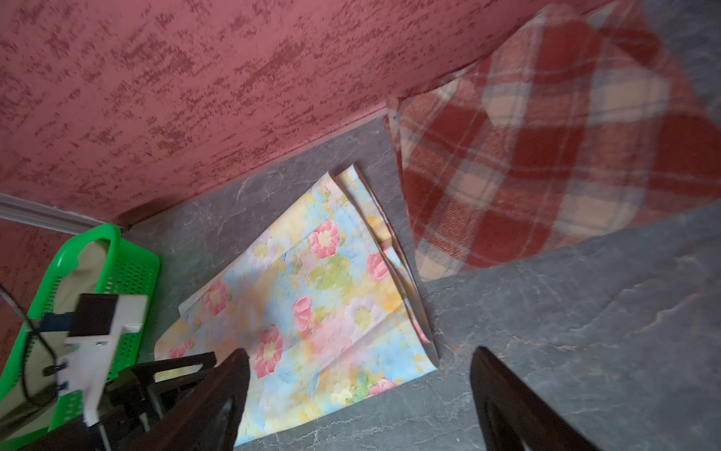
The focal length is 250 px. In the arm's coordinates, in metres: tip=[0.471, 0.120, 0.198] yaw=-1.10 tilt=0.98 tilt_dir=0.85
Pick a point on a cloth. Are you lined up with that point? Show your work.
Cloth: pixel (559, 144)
Going straight down, the gripper lands at: (446, 348)
Offset right in the image: about 0.125 m
Offset up in the image: about 0.152 m
Image right, in the arm's axes = (cos(yaw), sin(yaw)) = (cos(-1.10), sin(-1.10)) = (0.454, -0.891)
Image up, in the arm's axes = (-sin(yaw), cos(yaw)) = (0.891, 0.454)
Move = offset right * image right + offset up * image up = 0.125 * (0.454, -0.891) + 0.152 * (0.891, 0.454) = (0.192, -0.042) m
New position = tip + move = (0.471, 0.120) + (0.192, -0.042) = (0.663, 0.078) m
Distance to move = sqrt(0.192^2 + (-0.042)^2) = 0.197 m
Lined up (within 0.02 m)? 0.197 >= 0.02, so no
